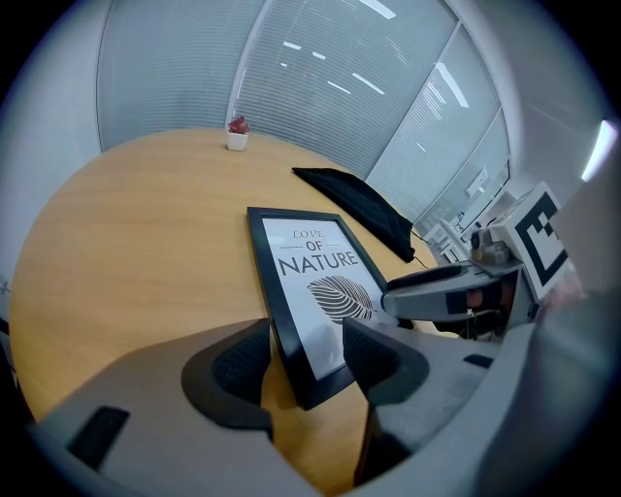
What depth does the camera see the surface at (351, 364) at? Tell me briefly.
The depth of the surface at (351, 364) is 7.9 cm.
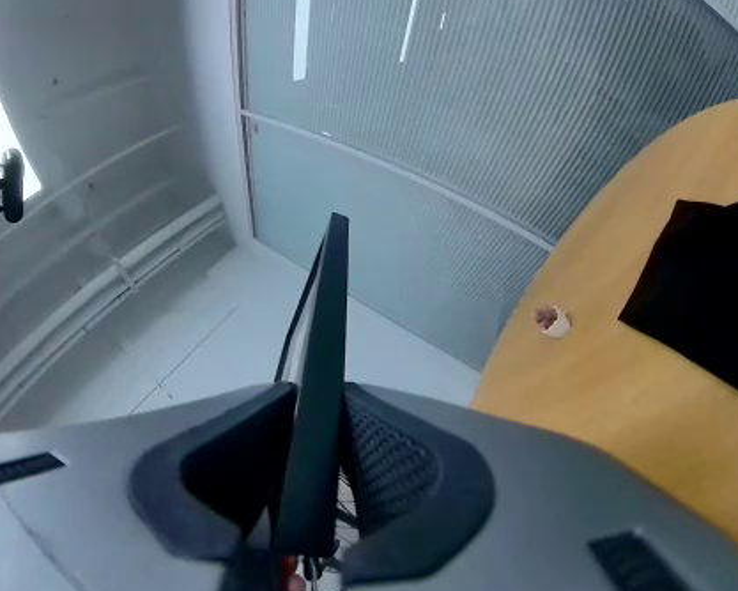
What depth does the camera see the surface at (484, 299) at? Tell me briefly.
The depth of the surface at (484, 299) is 150.3 cm.
